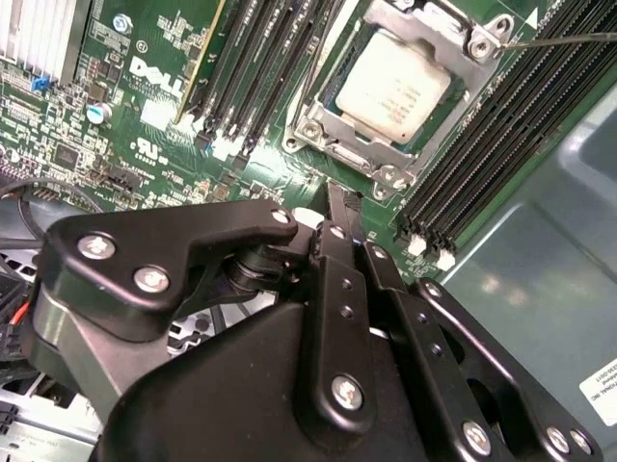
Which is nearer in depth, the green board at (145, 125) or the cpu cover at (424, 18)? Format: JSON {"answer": "cpu cover"}
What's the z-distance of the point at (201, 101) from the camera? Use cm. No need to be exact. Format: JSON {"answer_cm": 18}
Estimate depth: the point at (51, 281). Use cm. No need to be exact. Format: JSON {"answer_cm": 7}
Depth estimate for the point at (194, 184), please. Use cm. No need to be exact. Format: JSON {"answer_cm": 21}
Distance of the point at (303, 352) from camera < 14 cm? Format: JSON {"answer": true}
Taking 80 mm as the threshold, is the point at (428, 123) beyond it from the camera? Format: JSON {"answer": true}
